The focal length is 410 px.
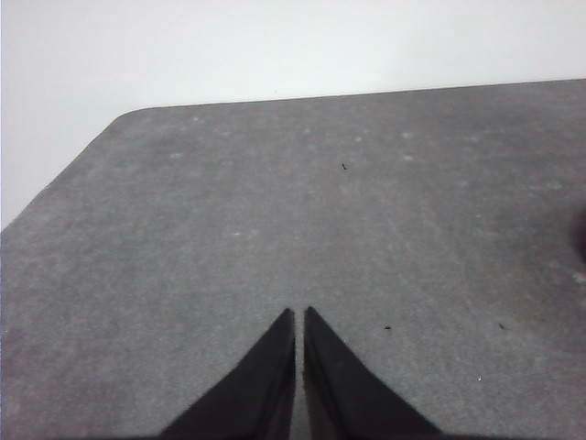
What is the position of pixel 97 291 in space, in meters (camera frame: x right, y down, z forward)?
(-0.155, 0.055, 0.320)

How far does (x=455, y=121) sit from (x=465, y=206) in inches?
8.98

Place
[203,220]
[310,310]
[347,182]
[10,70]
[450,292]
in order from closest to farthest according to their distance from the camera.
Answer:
[310,310] < [450,292] < [203,220] < [347,182] < [10,70]

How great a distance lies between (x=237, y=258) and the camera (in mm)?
345

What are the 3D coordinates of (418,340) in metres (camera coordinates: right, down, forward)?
(0.075, 0.076, 0.264)

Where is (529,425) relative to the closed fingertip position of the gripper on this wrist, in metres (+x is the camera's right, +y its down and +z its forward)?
(0.117, 0.076, 0.091)

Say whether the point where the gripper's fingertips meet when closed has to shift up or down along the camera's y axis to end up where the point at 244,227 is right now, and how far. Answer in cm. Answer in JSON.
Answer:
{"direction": "up", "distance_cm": 2.3}

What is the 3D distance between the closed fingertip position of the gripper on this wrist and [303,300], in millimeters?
179

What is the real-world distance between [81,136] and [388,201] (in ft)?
1.851

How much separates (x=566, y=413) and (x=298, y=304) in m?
0.167

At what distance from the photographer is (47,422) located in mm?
231

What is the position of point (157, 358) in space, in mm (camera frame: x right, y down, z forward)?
(-90, 87, 264)

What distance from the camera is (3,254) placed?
36.9 centimetres

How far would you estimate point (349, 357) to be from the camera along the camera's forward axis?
0.091 m

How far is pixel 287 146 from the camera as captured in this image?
0.536m

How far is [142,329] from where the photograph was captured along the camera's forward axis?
0.285 metres

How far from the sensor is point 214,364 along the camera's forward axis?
0.845ft

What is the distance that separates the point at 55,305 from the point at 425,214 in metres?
0.314

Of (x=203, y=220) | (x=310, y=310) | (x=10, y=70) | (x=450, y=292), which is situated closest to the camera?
(x=310, y=310)

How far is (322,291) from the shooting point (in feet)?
1.005

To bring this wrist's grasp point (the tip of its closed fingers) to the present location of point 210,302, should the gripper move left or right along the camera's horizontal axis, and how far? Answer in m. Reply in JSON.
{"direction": "left", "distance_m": 0.066}

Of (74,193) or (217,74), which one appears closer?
(74,193)

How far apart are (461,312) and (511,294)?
1.62 inches

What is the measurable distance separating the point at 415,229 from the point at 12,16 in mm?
658

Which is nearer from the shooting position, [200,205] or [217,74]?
[200,205]

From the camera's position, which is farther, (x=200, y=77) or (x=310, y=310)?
(x=200, y=77)

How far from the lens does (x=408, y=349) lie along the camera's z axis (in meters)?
0.259
